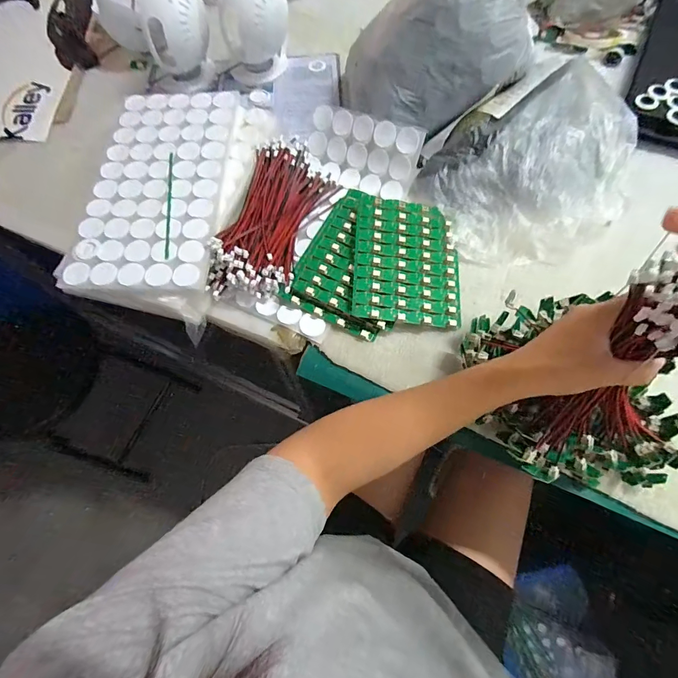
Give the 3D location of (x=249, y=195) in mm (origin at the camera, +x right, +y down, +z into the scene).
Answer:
(-110, -174, 481)

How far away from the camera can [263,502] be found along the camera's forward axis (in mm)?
272

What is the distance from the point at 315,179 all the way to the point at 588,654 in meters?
1.066

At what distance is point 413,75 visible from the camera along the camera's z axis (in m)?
0.469

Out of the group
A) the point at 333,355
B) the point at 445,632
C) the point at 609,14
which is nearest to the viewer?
the point at 445,632

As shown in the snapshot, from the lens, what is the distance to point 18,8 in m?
0.740

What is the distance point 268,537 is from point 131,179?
454 mm

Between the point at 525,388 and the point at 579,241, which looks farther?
the point at 579,241

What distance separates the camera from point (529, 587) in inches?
32.68

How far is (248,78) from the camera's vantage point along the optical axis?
2.102 ft

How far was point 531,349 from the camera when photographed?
1.022 feet

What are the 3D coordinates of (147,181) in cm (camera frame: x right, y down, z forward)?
(-23.3, -18.9, 47.7)

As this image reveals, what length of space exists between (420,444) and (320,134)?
0.430m

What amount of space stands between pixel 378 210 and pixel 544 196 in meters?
0.189

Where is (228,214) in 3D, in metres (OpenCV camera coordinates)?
(-0.133, -0.146, 0.465)

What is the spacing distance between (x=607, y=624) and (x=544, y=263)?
31.59 inches

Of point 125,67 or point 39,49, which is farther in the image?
point 39,49

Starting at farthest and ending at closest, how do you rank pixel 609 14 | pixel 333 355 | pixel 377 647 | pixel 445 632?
pixel 609 14 → pixel 333 355 → pixel 445 632 → pixel 377 647

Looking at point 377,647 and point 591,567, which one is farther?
point 591,567

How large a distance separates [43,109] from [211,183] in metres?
0.372

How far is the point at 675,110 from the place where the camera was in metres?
0.515

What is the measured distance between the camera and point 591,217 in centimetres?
46.9

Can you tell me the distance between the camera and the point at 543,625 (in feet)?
2.570
